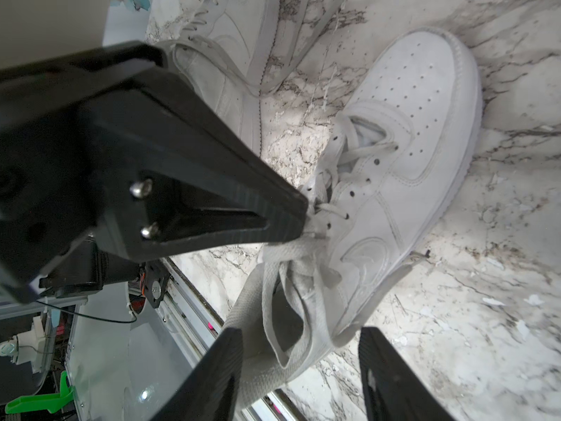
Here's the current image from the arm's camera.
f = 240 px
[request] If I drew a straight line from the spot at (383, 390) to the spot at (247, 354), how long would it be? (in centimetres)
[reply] 13.8
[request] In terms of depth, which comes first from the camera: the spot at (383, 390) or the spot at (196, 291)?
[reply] spot at (383, 390)
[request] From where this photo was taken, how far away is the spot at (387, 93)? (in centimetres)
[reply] 15.3
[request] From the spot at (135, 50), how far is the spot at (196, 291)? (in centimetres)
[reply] 34.7
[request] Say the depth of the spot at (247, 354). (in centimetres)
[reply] 18.5
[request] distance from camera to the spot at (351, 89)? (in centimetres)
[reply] 23.4
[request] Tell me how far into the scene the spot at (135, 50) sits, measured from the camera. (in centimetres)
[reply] 10.1
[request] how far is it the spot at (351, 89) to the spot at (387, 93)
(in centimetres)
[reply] 9.1
